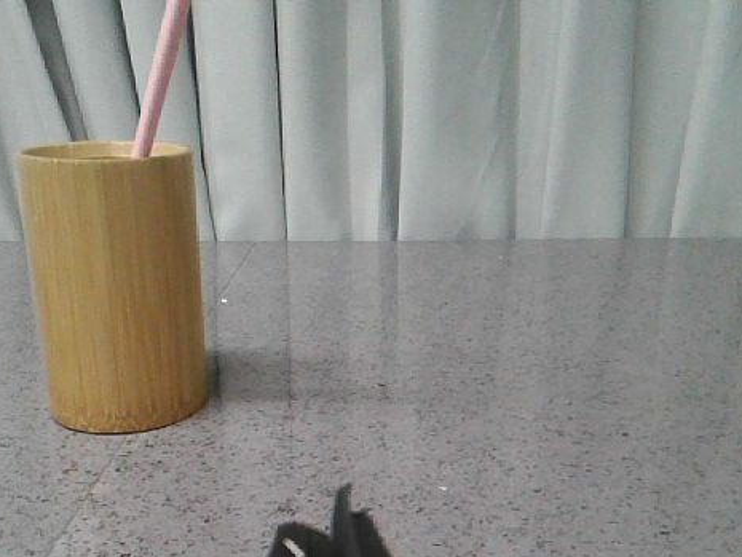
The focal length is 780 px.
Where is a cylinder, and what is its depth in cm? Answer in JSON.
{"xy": [117, 288], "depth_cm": 35.5}
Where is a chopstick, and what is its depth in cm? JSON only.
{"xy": [161, 72], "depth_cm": 32.5}
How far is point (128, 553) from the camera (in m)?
0.292
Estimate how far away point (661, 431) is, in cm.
37.2
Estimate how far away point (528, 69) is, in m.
0.695
